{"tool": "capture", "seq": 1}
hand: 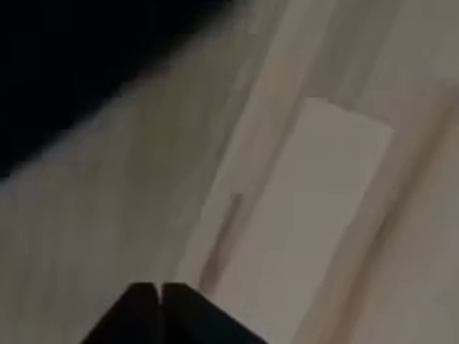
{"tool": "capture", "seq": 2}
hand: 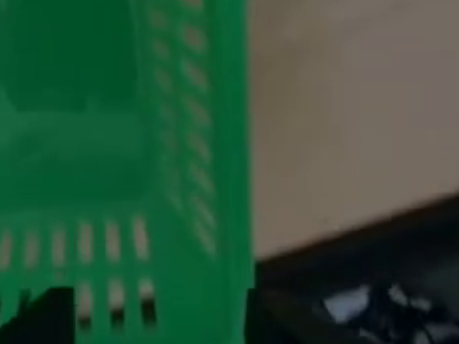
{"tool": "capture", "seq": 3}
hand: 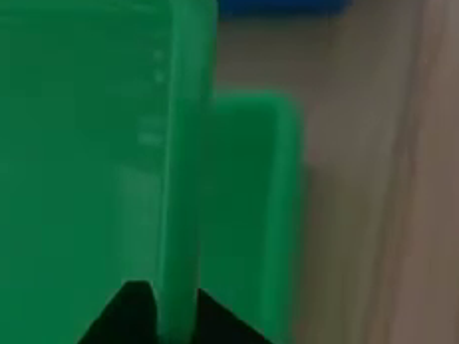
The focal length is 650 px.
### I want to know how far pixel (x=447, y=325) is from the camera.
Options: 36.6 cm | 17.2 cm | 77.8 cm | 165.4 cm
36.6 cm

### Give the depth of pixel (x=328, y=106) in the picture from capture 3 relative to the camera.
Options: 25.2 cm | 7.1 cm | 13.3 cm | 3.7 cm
25.2 cm

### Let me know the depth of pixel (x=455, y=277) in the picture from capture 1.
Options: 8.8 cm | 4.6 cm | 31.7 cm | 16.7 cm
31.7 cm

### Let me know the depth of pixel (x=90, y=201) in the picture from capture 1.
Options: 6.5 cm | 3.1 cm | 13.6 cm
13.6 cm

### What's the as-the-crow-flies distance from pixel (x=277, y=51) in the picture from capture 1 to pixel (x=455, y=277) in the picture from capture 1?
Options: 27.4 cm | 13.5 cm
13.5 cm

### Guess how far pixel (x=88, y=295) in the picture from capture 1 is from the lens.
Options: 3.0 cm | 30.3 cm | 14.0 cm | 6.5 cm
14.0 cm

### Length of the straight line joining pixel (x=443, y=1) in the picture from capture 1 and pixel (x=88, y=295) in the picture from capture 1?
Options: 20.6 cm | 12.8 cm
20.6 cm

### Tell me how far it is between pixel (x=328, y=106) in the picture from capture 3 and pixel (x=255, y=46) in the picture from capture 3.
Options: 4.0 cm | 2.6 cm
4.0 cm

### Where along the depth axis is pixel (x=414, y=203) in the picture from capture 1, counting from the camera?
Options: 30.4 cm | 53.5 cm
30.4 cm

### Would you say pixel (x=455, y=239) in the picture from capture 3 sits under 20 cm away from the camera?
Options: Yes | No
No

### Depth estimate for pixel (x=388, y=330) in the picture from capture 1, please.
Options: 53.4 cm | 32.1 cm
32.1 cm

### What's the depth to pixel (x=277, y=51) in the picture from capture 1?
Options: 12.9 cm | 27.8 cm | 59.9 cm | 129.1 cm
27.8 cm

